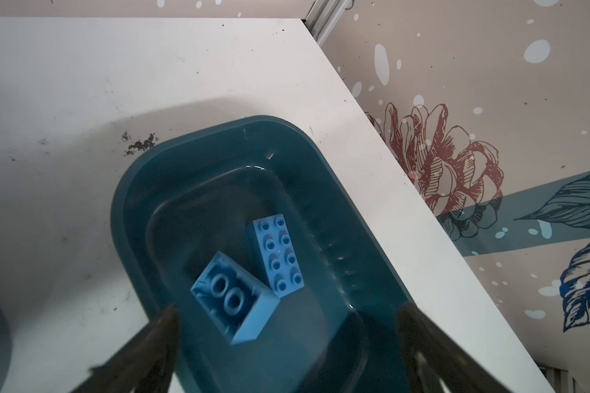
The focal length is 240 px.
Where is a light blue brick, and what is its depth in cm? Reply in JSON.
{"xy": [237, 300], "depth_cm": 15.7}
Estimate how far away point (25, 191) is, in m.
0.159
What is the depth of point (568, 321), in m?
0.369
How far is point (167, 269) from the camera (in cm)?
17.7
